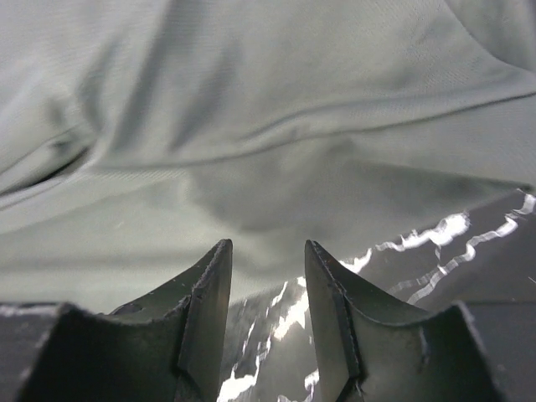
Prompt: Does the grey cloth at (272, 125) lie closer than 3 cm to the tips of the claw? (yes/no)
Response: No.

